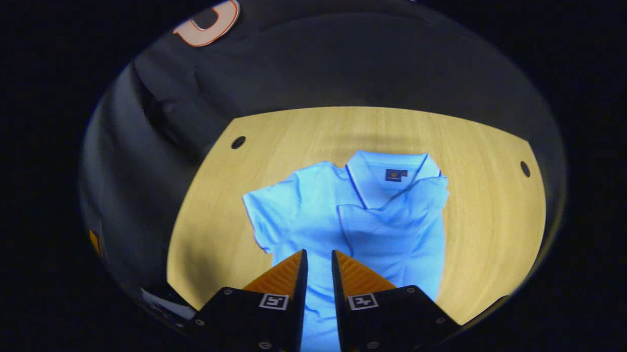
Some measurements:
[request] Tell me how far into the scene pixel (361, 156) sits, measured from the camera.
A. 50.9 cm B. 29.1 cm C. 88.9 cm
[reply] B.
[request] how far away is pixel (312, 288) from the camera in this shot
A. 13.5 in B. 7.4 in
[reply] B.
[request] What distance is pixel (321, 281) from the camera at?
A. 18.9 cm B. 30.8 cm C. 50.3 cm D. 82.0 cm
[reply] A.
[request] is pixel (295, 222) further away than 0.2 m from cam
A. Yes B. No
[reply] A.
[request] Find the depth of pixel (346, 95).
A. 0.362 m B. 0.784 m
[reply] A.
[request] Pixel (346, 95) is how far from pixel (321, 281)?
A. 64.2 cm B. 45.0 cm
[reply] B.
